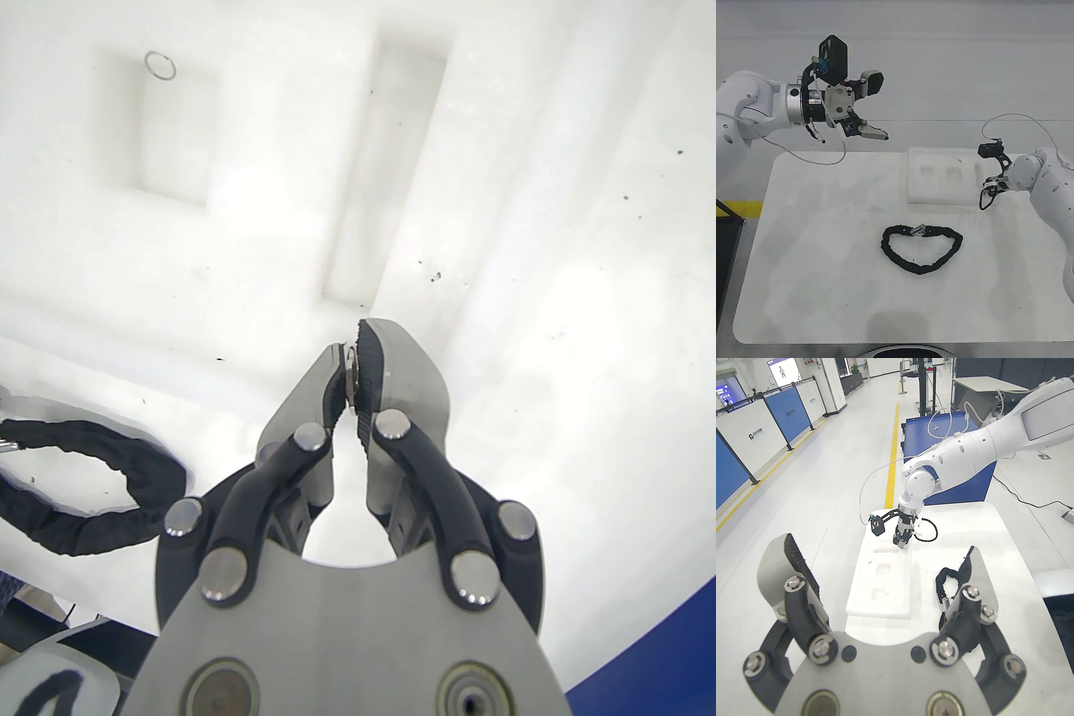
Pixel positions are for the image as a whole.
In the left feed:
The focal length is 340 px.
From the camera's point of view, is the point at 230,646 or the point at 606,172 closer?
the point at 230,646

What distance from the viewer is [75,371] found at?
0.210m

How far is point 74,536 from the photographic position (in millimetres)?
258

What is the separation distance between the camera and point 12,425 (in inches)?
8.16

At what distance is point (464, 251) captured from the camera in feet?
0.485

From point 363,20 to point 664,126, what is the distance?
123mm

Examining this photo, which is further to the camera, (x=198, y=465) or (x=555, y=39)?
(x=198, y=465)

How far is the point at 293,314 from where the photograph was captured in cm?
17.3

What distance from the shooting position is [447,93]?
0.122 meters

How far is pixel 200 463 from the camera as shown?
23.0 centimetres

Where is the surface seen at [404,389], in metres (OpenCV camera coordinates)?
(0.013, 0.009, 0.098)

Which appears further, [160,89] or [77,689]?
[77,689]

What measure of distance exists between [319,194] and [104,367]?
17.1 cm

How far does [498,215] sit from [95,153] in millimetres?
189

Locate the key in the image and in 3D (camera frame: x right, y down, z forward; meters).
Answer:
(351,369), at (-0.003, 0.004, 0.118)

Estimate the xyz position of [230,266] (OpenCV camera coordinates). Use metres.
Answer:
(-0.065, -0.045, 0.166)

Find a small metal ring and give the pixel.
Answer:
(160, 64)

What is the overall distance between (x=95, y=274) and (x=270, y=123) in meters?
0.125

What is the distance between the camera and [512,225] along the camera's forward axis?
140 millimetres
